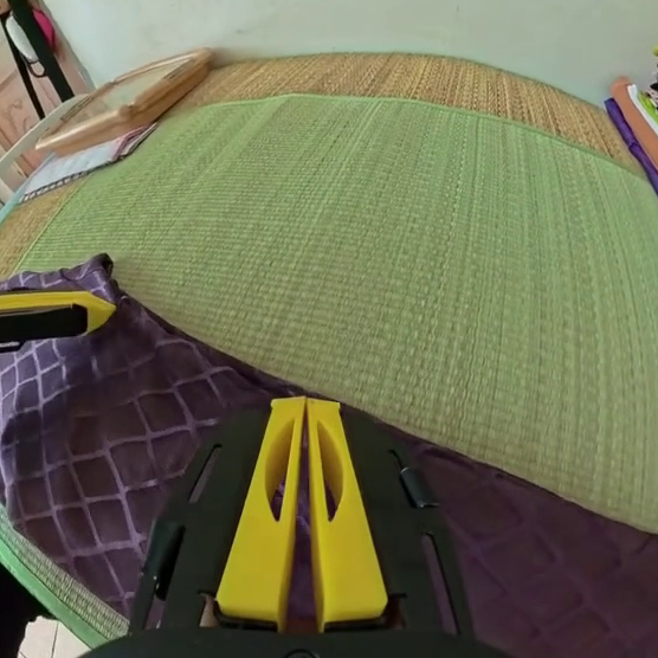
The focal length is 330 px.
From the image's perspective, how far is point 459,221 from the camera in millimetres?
385

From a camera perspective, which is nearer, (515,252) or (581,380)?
(581,380)

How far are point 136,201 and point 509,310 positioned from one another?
1.874ft

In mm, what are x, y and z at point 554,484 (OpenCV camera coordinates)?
(195, 118, 225)

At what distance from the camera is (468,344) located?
0.982 ft

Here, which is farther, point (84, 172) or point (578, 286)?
point (84, 172)

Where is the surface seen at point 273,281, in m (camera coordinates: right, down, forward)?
(-0.059, -0.053, 0.362)

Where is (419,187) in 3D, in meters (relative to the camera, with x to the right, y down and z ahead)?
(0.118, -0.189, 0.422)

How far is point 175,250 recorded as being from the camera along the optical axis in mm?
415

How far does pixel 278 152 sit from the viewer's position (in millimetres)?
504

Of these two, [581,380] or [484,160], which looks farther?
[484,160]

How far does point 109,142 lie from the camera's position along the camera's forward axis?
627 mm

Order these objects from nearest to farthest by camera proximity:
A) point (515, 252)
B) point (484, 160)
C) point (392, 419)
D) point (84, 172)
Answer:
point (392, 419)
point (515, 252)
point (484, 160)
point (84, 172)

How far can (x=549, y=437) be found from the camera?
0.810 ft

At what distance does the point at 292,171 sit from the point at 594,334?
434 millimetres

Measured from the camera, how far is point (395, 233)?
380 mm

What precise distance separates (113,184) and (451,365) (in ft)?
2.239

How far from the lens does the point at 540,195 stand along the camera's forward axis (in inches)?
16.05

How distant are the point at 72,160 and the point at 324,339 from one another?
83.0 cm

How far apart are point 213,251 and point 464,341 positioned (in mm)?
304

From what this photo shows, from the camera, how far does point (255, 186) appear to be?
461mm

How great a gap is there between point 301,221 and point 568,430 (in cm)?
36.3

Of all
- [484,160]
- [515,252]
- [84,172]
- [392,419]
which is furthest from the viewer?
[84,172]
